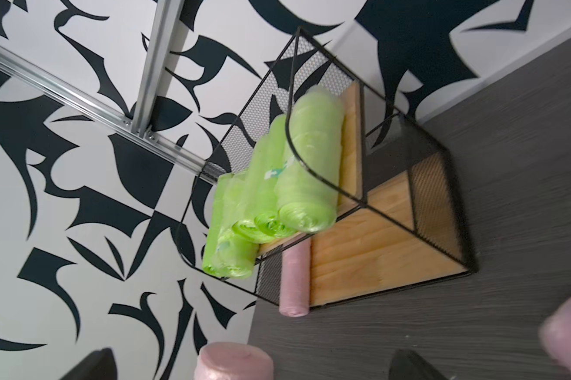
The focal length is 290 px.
- Could a small leftward step, from the camera's view, help line the gripper up with the end pink roll at x=294, y=288?
- no
- When painting this scene from back to front, would the end pink roll at x=294, y=288 be painted after the green-labelled roll at x=265, y=209?
- no
